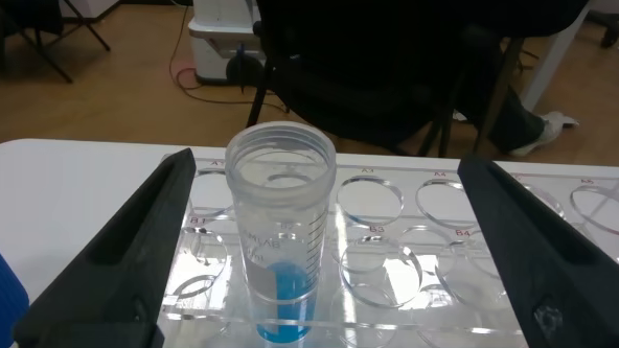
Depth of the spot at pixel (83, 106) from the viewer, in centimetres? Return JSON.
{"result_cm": 161.3}
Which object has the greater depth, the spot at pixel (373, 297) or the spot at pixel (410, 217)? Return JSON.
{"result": "spot at pixel (410, 217)"}
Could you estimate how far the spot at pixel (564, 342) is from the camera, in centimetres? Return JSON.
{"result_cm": 8.0}
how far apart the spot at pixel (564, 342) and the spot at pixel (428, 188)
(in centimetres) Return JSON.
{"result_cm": 18.3}
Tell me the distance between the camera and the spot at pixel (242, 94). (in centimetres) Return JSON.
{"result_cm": 175.6}
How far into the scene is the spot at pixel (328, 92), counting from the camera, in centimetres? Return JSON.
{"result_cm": 79.3}
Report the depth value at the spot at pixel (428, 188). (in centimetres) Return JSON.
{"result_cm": 25.8}
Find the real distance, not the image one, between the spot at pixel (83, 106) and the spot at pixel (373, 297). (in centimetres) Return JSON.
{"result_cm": 187.9}
